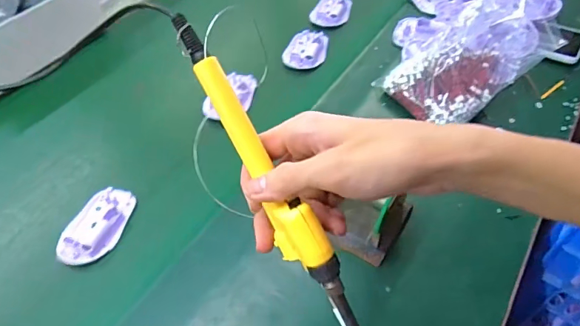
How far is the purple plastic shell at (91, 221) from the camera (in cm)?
48.8
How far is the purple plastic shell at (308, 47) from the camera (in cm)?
67.1
